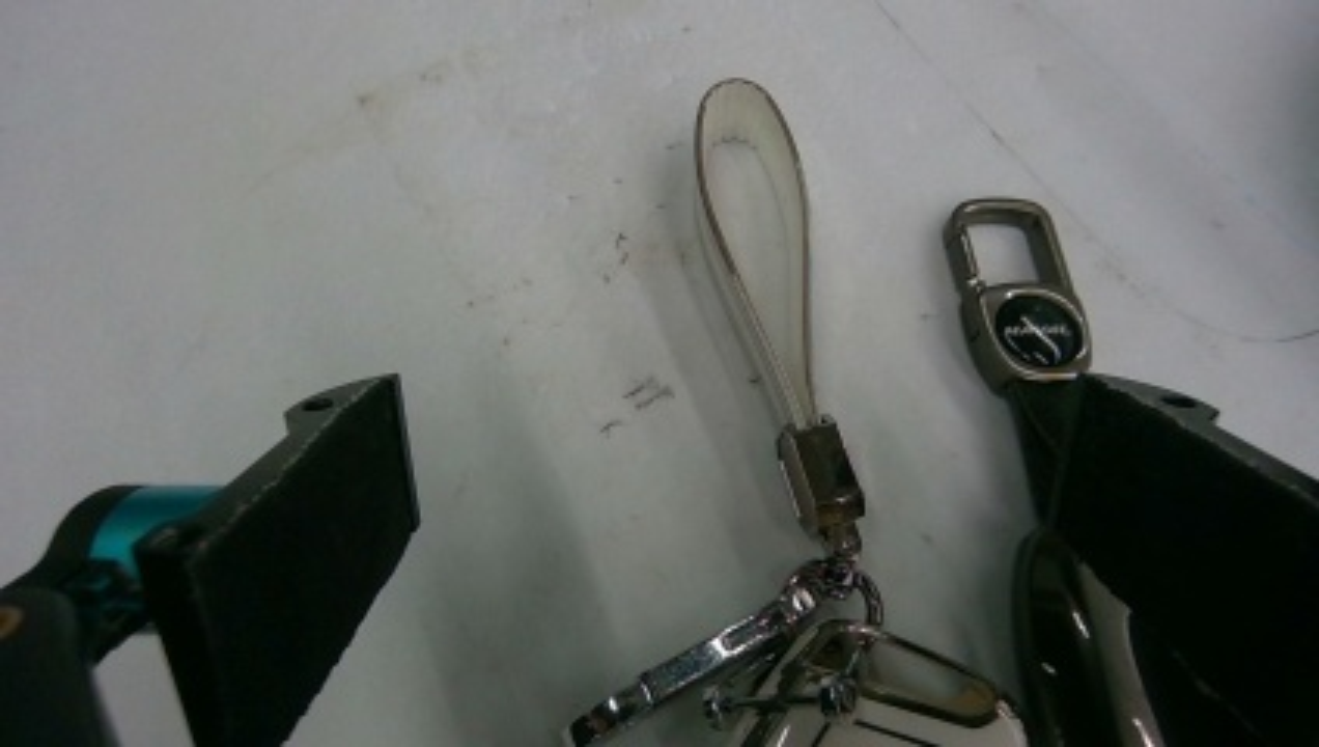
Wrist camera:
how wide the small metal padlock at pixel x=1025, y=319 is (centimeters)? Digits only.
2.2

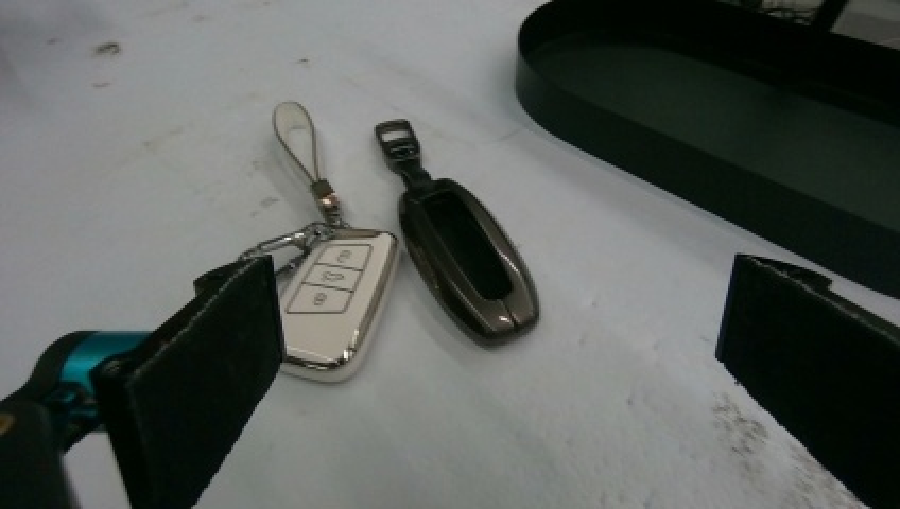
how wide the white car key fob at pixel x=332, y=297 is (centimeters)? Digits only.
3.9

